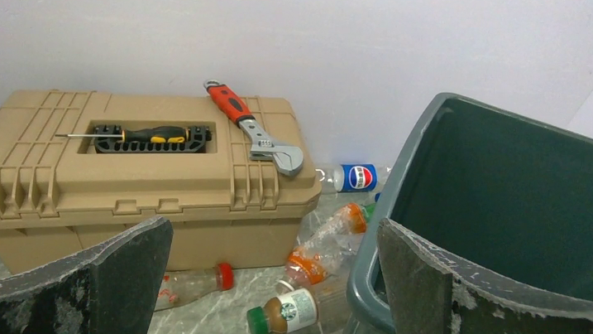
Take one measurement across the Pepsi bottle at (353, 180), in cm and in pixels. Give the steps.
Physical size ~ 5.7 cm
Endpoints: (353, 164), (354, 191)
Size in the image = sqrt((354 - 353)**2 + (191 - 164)**2) = 27 px
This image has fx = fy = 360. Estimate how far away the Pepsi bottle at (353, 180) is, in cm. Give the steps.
Depth = focal length * physical size / size in the image = 360 * 5.7 / 27 = 76.0 cm
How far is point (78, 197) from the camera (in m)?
0.413
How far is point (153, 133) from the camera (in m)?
0.474
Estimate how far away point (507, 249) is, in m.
0.448
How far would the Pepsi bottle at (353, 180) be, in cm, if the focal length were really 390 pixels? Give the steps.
Depth = focal length * physical size / size in the image = 390 * 5.7 / 27 = 82.3 cm
